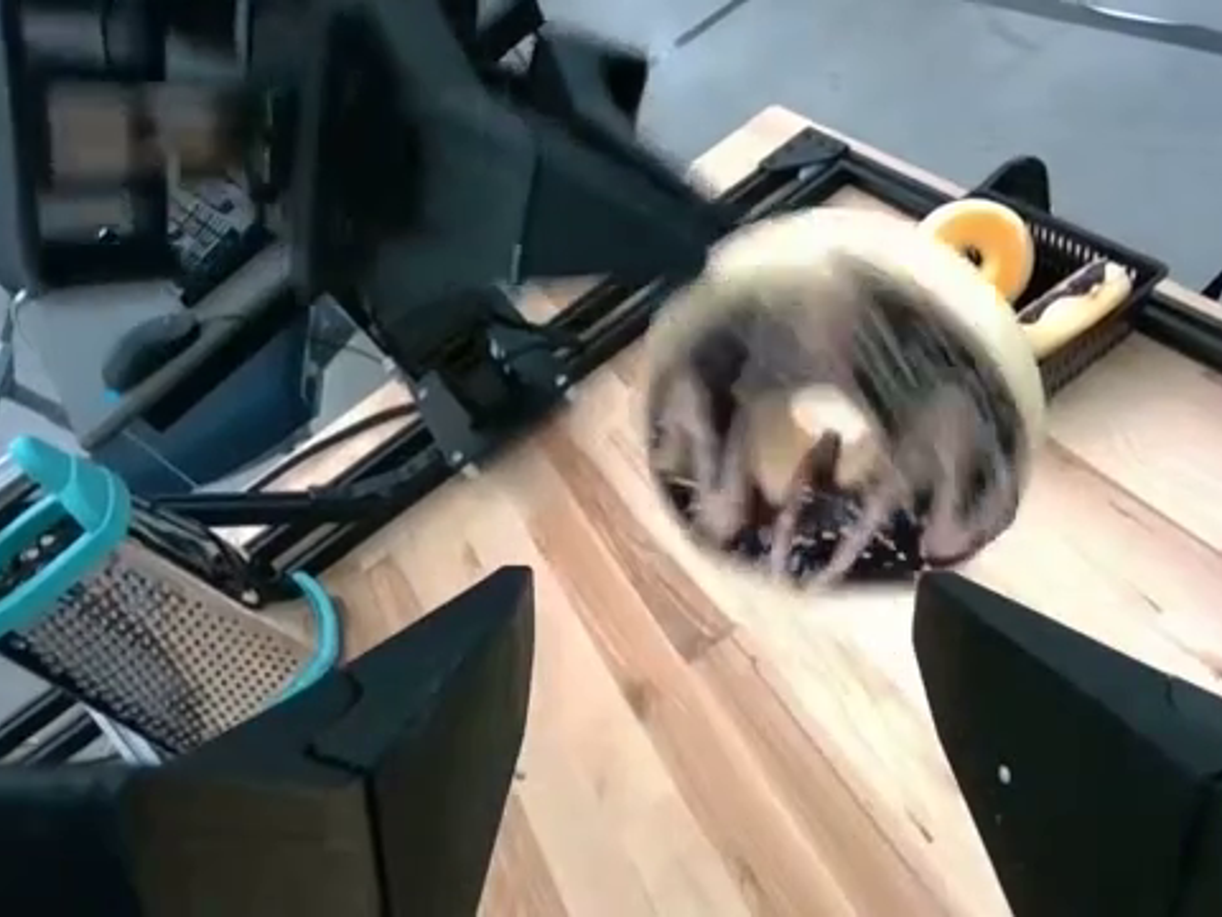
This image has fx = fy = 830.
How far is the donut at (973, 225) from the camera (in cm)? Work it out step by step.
Real size ≈ 6.8 cm
Edge pixels: (949, 204), (1030, 273)
Size in the image = √((1030 − 949)² + (273 − 204)²) = 106 px
Distance = focal length × real size / size in the image = 830 × 6.8 / 106 = 53.2 cm
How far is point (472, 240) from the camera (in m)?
0.17
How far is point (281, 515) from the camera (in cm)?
65.7
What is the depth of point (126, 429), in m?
0.90
